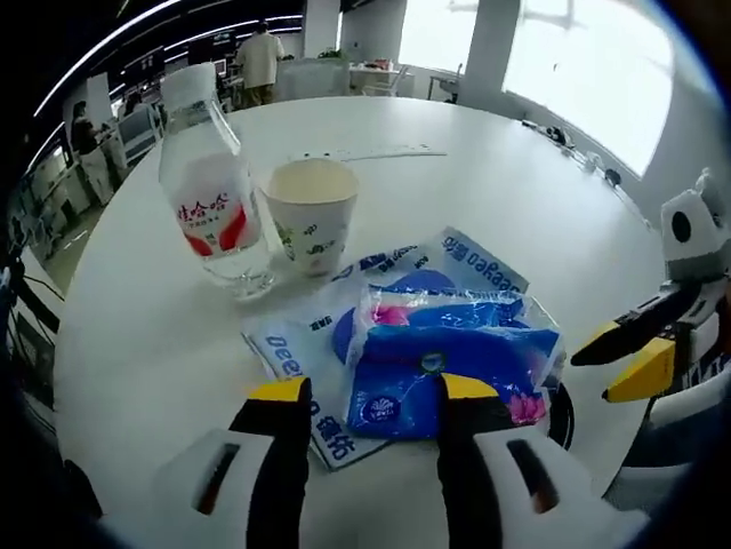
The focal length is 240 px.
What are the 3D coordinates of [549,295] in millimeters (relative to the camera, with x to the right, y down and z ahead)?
(202, 27, 221)

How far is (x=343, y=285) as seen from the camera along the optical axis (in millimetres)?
191

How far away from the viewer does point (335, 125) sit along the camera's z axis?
1.562 feet

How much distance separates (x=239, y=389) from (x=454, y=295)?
0.178 metres

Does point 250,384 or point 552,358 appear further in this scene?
point 250,384

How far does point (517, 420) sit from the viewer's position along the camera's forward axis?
112 millimetres

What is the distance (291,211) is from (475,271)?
0.161 metres

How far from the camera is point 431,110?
710 mm

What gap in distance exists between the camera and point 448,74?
238.6 centimetres

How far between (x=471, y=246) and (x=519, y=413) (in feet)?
0.499

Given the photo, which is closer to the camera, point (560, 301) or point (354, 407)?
point (354, 407)

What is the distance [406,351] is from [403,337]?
0.44 inches

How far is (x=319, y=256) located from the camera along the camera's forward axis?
0.611 ft

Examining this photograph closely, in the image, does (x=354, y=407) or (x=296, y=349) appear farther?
(x=296, y=349)

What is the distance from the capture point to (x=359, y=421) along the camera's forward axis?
0.384 feet

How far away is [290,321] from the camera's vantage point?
0.533 feet

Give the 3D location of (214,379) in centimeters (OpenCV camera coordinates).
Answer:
(-11.9, 8.0, 13.8)
